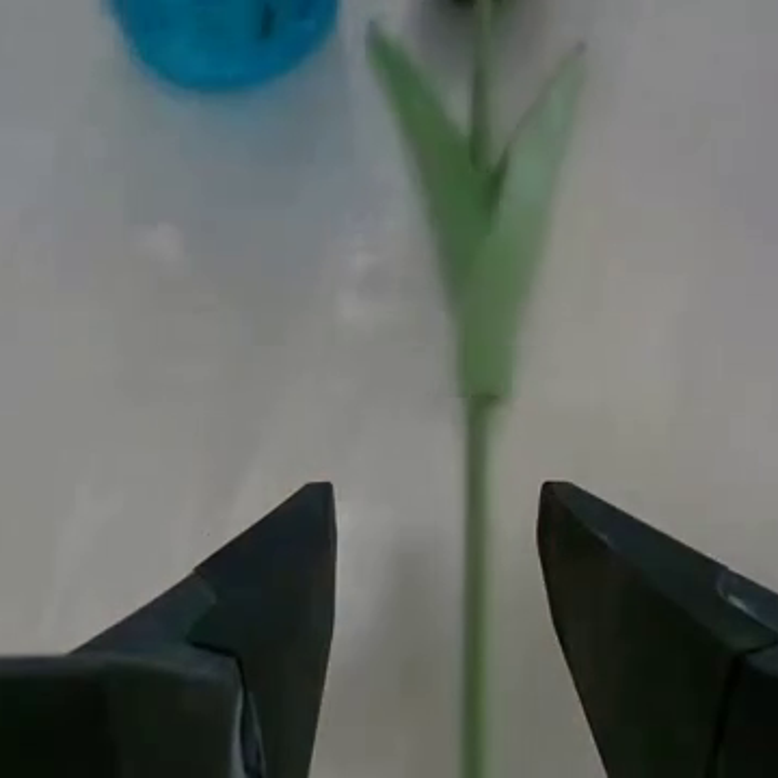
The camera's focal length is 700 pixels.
Which is horizontally closer to the right edge of the image, the thin green stem at pixel (478, 539) or the blue vase at pixel (223, 33)?
the thin green stem

If this picture were rotated 180 degrees, would the blue vase at pixel (223, 33) end up to the left or right of the thin green stem at pixel (478, 539)?
right

